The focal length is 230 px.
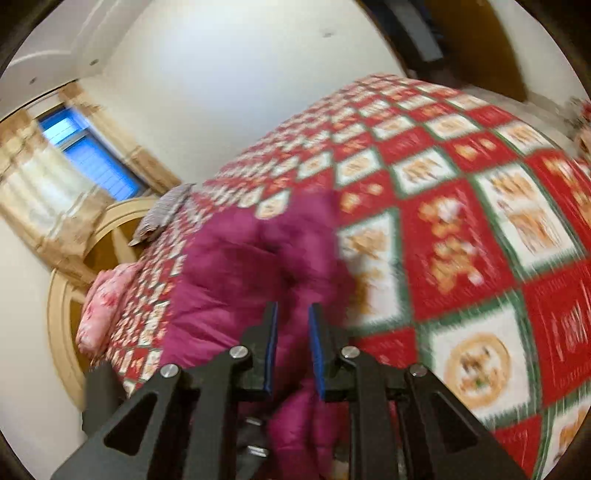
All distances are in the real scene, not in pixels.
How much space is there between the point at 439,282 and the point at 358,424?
6.41 inches

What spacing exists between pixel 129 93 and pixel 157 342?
2490 millimetres

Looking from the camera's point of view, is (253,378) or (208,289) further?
(208,289)

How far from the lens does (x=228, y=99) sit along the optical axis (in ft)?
5.44

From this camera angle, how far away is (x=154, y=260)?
3.072 feet

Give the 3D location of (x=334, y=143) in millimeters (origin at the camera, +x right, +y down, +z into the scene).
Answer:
(110, -271, 503)

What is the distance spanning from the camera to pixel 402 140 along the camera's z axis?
0.33m

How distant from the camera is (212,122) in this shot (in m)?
1.80

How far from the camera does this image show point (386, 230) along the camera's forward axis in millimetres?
241

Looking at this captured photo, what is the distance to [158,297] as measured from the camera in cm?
60.6

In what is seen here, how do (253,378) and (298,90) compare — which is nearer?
(253,378)

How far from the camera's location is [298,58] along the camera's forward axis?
1388 mm

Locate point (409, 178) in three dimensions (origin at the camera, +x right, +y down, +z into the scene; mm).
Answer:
(162, -102, 267)

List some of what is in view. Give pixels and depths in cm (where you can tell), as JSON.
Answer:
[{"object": "curved cream headboard", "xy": [63, 321]}, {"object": "pink pillow", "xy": [107, 307], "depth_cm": 79.0}, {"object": "curtained window", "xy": [89, 155]}]

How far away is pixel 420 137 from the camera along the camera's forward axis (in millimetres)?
304

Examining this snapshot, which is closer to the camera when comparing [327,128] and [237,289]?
[237,289]

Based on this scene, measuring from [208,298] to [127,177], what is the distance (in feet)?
7.48

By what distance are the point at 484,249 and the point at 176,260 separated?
2.579 ft
